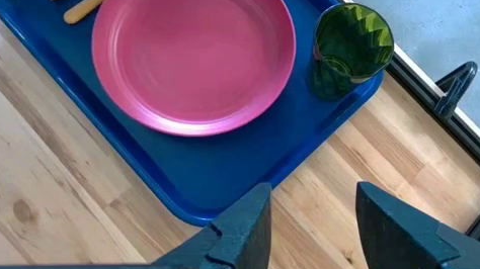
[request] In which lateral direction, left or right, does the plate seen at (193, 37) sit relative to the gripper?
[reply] left
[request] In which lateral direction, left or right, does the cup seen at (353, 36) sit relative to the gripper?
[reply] right
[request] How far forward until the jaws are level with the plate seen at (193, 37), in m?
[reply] 0.368
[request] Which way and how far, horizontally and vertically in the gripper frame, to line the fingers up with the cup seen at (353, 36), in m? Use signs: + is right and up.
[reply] [0.069, 0.033]
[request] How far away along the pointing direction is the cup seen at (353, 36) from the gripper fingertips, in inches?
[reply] 12.4
